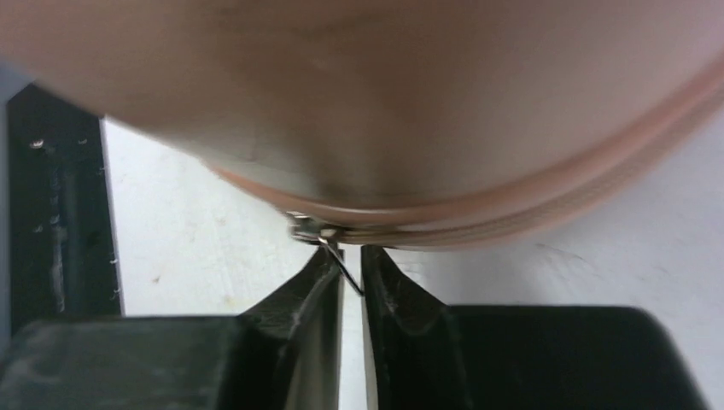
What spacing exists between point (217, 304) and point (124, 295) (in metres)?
0.093

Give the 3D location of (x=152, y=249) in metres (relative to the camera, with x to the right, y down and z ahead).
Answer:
(-0.160, 0.035, 0.286)

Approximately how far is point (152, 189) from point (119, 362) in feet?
1.005

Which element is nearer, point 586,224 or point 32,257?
point 586,224

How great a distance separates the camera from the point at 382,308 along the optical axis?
0.081 metres

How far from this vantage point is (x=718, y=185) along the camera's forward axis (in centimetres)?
16.4

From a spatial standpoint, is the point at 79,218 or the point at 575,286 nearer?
the point at 575,286

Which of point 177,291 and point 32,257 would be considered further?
point 32,257

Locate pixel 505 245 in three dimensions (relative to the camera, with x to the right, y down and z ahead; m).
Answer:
(0.076, 0.021, 0.191)

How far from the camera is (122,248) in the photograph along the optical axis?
0.977ft

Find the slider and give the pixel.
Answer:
(304, 228)

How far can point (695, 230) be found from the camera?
16.4cm

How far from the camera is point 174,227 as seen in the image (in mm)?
281

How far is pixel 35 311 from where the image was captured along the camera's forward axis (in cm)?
31.6

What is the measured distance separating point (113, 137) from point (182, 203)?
115 mm

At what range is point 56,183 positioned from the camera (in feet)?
1.126

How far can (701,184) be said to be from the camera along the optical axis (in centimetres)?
16.6

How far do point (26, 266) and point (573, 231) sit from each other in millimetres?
438
